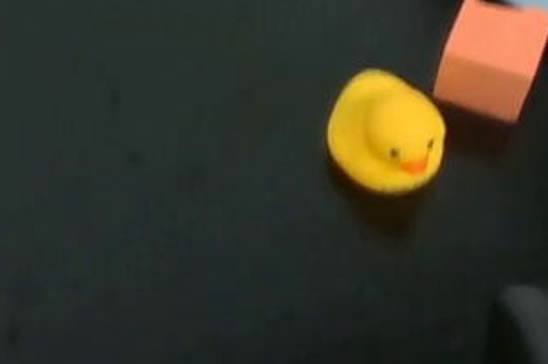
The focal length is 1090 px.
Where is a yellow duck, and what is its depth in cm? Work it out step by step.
Position in the image: (384, 130)
Endpoints: (333, 108), (440, 161)
Apparent span = √((440 - 333)² + (161 - 108)²) = 119 px
Physical span ≈ 5.0 cm
Depth = focal length × physical span / apparent span = 1090 × 5.0 / 119 = 45.8 cm
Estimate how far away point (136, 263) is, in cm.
44.8
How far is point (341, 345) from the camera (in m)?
0.424
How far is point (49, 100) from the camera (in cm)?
50.0
